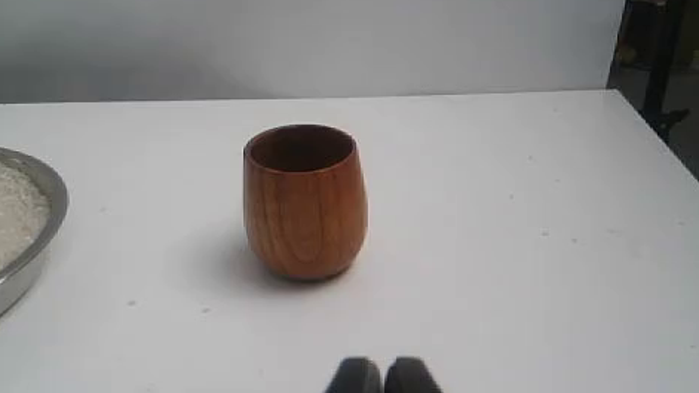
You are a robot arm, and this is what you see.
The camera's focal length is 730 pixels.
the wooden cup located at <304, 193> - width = 70 mm.
